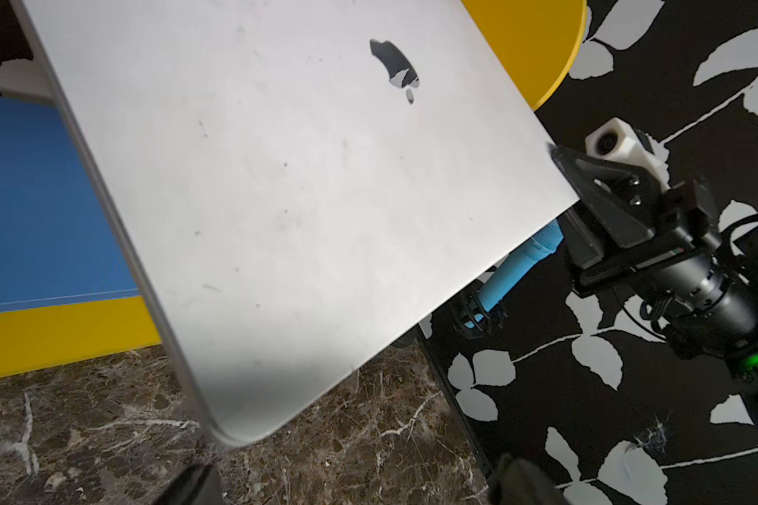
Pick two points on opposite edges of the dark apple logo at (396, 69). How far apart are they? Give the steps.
Real span ≈ 3.0 cm
Edge pixels: (373, 39), (412, 88)
Span in the image = sqrt((412 - 373)^2 + (88 - 39)^2) = 63 px
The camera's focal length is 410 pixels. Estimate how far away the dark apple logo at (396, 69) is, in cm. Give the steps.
Depth = focal length * real span / span in the image = 410 * 3.0 / 63 = 19.5 cm
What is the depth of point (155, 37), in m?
0.115
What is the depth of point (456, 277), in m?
0.157
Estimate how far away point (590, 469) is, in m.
0.723
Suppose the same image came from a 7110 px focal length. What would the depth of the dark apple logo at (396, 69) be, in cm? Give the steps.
Depth = focal length * real span / span in the image = 7110 * 3.0 / 63 = 338.6 cm
